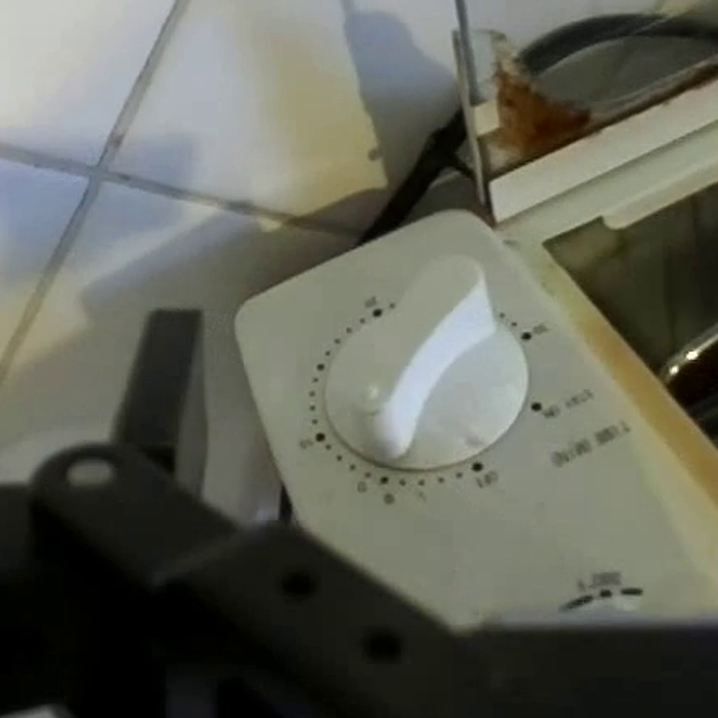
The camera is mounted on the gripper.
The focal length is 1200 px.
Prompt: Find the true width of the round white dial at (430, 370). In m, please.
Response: 0.037 metres.

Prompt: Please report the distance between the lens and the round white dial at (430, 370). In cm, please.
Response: 23.0 centimetres.

